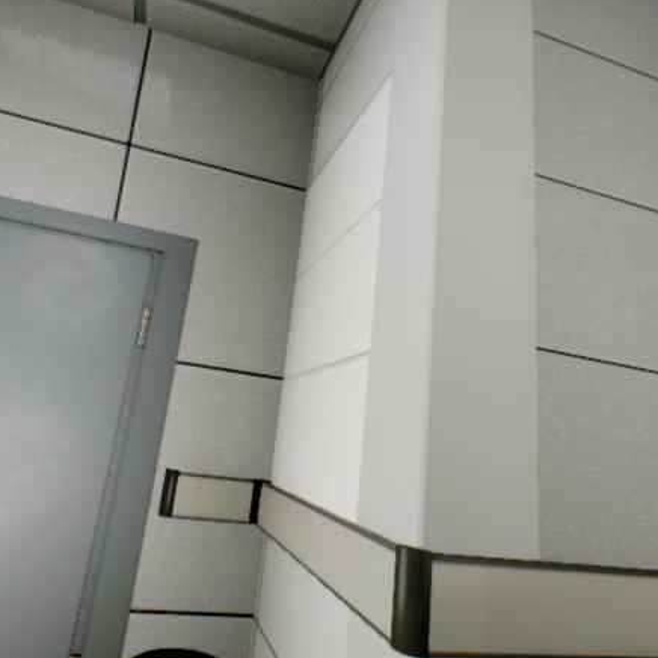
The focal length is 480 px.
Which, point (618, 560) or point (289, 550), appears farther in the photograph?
point (289, 550)

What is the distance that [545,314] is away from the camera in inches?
50.6

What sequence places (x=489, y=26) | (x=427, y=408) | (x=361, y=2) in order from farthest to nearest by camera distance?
(x=361, y=2)
(x=489, y=26)
(x=427, y=408)

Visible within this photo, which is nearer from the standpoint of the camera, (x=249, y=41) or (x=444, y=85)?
(x=444, y=85)

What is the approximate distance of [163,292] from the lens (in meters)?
2.14

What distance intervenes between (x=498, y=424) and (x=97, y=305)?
5.54 feet

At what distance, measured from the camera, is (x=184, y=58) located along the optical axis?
2.41 m

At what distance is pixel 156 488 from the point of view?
2015 mm

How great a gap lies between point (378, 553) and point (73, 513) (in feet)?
4.55

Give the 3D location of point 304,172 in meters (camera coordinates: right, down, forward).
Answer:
(-0.14, -0.84, 2.54)

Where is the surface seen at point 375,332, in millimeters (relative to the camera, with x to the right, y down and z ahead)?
(121, 7, 1365)

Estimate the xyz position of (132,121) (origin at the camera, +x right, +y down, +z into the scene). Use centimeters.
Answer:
(-97, -102, 225)

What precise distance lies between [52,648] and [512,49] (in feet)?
8.36

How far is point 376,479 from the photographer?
121cm

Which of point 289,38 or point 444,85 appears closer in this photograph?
point 444,85

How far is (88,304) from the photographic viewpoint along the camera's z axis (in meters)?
2.02

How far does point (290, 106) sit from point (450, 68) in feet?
4.94

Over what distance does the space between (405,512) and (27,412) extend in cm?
159

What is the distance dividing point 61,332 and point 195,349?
1.87 ft

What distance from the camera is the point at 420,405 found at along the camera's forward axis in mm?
1085

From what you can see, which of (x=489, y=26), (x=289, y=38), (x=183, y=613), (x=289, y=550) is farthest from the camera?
(x=289, y=38)

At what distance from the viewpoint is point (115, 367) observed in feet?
6.62

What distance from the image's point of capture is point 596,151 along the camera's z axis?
1.47m
